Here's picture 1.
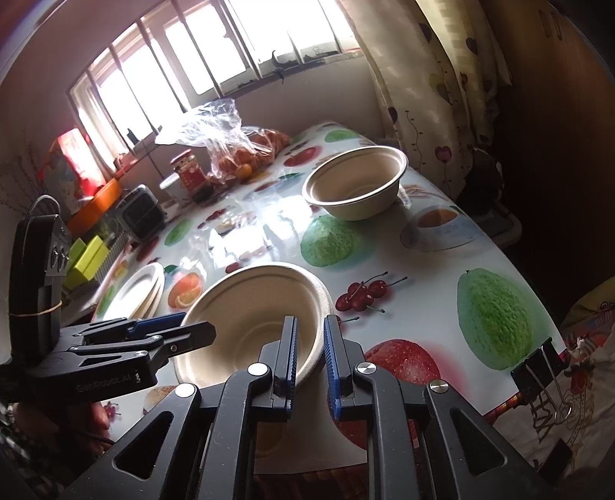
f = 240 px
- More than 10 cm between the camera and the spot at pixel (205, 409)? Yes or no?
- no
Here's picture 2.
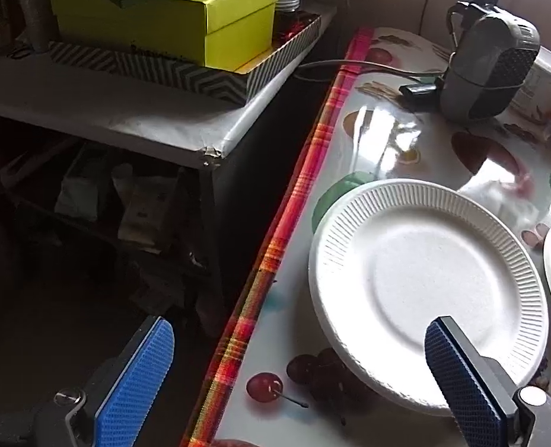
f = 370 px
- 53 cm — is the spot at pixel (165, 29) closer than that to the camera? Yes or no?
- yes
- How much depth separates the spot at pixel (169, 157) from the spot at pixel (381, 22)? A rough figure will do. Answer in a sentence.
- I'd say 27 cm.
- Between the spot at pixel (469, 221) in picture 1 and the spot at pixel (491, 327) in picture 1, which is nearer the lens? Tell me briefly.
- The spot at pixel (491, 327) in picture 1, it seems.
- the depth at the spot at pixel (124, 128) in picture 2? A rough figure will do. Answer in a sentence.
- The camera is 32 cm from the spot at pixel (124, 128) in picture 2.
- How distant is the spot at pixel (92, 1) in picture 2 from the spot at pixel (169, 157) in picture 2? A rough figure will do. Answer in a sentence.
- They're about 23 cm apart.
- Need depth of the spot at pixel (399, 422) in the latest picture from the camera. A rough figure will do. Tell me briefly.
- Depth: 17 cm.
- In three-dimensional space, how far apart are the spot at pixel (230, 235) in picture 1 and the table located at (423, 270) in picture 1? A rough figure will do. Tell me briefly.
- About 29 cm apart.
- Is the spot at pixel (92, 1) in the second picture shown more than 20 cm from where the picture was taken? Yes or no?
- yes
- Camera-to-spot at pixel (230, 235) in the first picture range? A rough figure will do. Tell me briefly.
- Depth: 37 cm.
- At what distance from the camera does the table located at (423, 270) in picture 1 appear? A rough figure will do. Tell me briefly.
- Close to 20 cm.
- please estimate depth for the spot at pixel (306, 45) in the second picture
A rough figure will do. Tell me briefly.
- Approximately 45 cm.
